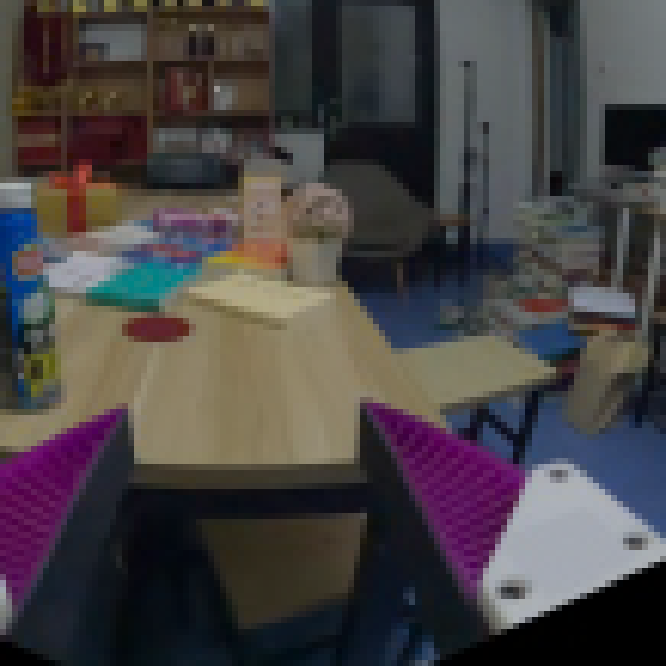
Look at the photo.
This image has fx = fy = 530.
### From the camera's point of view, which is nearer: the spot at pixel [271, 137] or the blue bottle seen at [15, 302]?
The blue bottle seen at [15, 302].

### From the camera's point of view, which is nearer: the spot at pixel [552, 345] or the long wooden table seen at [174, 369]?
The long wooden table seen at [174, 369].

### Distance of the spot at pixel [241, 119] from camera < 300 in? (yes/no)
Yes.

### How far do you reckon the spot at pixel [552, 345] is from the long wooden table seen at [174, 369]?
166.8 cm.

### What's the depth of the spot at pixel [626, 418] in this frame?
187.8 cm.

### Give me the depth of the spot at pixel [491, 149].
391.7 cm.

